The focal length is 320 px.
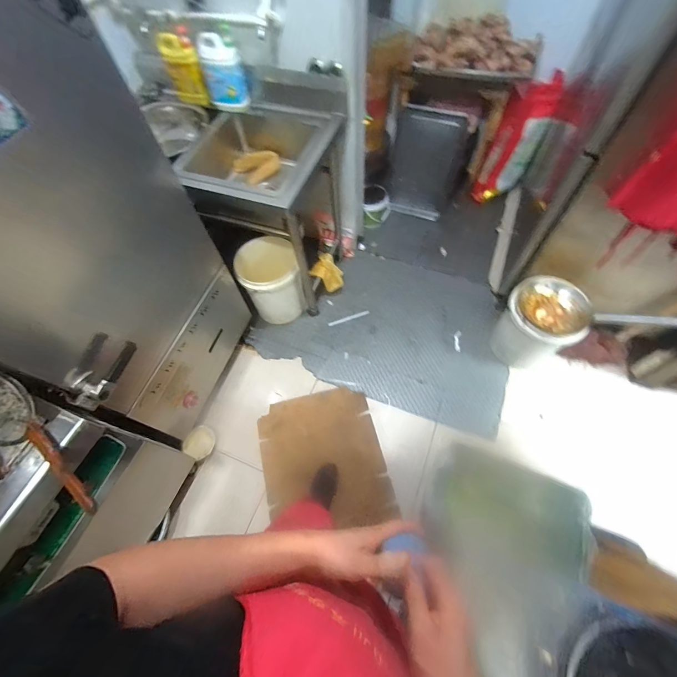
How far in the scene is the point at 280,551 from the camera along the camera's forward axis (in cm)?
39.0

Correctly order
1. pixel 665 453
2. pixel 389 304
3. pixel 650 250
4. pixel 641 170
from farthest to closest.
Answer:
pixel 389 304, pixel 665 453, pixel 650 250, pixel 641 170

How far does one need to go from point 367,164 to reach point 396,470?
6.184 ft

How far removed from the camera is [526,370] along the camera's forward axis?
1482 millimetres

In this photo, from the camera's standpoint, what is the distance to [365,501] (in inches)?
53.91

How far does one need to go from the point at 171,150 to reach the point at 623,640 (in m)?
1.868

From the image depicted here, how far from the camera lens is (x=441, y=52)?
4.823 ft

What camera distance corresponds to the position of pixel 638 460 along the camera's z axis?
1.201m

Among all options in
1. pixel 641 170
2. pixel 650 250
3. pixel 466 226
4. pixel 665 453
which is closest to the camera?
pixel 641 170

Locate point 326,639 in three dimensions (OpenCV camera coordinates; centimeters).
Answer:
(-1.1, 27.5, 29.4)

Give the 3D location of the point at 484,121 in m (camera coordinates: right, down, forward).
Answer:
(0.768, -1.142, 1.699)

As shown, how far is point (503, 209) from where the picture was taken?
197.4cm

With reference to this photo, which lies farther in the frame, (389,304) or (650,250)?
(389,304)

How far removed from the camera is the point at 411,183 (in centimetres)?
198.3

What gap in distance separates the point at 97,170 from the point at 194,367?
699mm

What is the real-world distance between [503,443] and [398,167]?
163.3cm

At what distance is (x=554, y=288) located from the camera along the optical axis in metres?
1.303

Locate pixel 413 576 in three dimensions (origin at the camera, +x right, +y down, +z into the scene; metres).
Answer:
(0.091, 0.289, 0.392)

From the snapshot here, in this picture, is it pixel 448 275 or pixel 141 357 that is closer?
pixel 141 357

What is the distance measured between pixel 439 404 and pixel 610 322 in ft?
2.483

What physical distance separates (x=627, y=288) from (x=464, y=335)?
25.22 inches

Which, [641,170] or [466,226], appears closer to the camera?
[641,170]

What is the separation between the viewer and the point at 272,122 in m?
1.364
